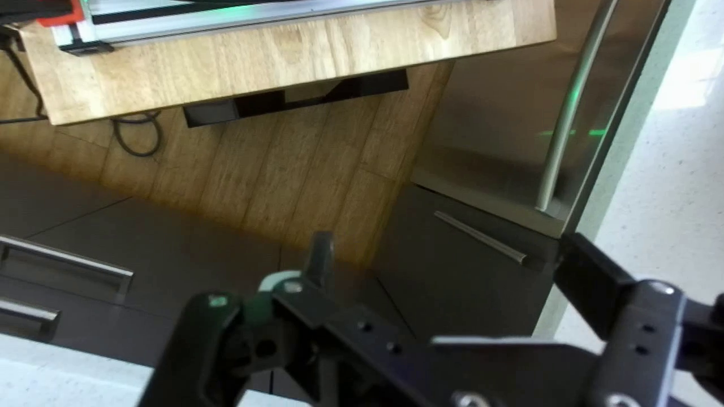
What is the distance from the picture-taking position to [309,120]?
4.524 feet

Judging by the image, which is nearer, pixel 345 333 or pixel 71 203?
pixel 345 333

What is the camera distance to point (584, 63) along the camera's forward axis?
0.51 m

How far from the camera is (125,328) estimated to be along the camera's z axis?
52.1 centimetres

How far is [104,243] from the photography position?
780mm

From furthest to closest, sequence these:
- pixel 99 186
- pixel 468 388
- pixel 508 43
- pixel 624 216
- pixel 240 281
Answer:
pixel 99 186 → pixel 240 281 → pixel 508 43 → pixel 624 216 → pixel 468 388

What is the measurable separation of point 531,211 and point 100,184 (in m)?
1.24

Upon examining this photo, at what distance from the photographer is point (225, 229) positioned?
1.27 m

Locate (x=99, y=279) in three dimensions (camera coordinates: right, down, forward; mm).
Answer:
(-388, 109, 606)

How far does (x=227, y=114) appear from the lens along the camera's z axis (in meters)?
1.19

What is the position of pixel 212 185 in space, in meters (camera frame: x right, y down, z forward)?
(-0.495, -0.066, 1.348)

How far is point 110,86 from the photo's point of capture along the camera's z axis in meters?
0.46

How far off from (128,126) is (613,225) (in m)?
1.33

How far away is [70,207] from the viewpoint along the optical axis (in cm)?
92.8

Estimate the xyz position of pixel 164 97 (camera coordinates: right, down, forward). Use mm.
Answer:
(-225, -122, 468)

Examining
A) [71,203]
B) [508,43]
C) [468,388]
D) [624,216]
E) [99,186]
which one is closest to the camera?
[468,388]

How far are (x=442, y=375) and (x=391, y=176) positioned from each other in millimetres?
1384

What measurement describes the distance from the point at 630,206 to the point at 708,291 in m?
0.16

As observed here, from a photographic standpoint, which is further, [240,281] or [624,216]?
[240,281]

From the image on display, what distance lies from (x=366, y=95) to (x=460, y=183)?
1.766ft

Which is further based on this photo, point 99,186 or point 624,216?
point 99,186

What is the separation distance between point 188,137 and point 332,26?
98.8 cm

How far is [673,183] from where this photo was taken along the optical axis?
0.47m
